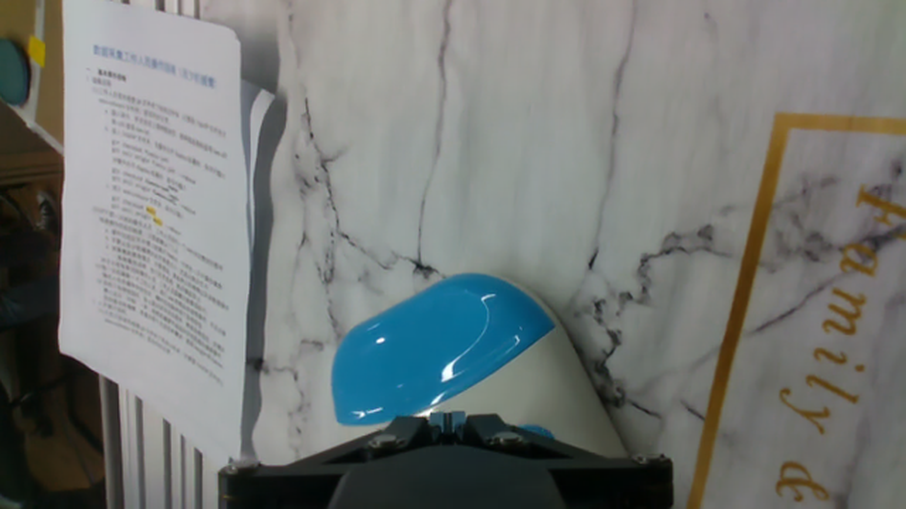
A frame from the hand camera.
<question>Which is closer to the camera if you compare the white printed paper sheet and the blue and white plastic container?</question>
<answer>The blue and white plastic container</answer>
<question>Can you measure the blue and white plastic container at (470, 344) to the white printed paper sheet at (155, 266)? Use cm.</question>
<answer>About 30 cm</answer>
